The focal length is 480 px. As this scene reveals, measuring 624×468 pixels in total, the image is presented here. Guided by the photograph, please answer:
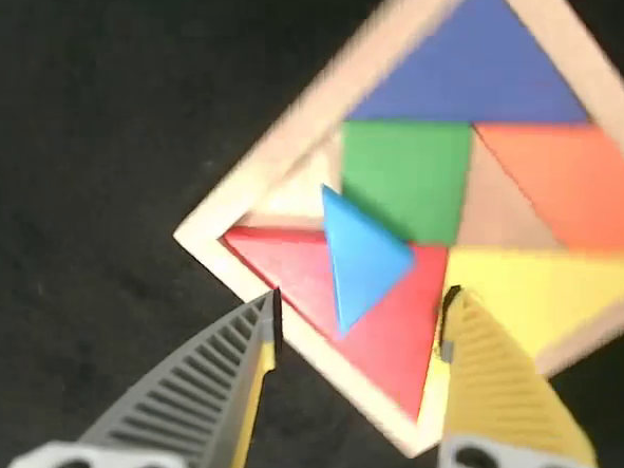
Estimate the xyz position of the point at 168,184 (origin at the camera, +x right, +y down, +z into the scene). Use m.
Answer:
(-0.044, -0.015, 0.146)

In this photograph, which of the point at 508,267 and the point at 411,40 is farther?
the point at 508,267

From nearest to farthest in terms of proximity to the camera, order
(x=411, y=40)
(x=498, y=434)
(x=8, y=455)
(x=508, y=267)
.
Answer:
(x=498, y=434), (x=411, y=40), (x=508, y=267), (x=8, y=455)

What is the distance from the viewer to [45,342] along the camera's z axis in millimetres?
170

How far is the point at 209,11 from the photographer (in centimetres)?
12.6

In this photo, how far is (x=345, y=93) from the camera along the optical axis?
0.432 ft

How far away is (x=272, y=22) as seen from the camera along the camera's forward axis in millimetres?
127

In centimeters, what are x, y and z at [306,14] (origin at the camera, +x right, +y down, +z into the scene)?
(-0.1, -5.8, 12.6)

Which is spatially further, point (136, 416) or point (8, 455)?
point (8, 455)

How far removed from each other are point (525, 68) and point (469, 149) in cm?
2.4

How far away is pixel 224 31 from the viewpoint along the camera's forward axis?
12.8 cm

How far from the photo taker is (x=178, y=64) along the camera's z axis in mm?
132

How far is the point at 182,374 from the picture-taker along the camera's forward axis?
0.095m

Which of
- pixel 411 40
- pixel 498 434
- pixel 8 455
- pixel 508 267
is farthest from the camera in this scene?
pixel 8 455

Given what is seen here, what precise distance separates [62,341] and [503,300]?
0.151m

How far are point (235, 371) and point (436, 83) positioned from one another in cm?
9.0

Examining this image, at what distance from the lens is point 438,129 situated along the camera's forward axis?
0.441ft

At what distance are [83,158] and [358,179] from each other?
0.082m

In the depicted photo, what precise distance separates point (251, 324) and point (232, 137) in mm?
56

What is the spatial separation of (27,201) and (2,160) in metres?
0.014

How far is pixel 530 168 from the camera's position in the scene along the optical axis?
0.451 ft

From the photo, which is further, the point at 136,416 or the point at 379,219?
the point at 379,219

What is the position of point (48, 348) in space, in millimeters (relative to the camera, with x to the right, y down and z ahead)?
(-94, 41, 171)
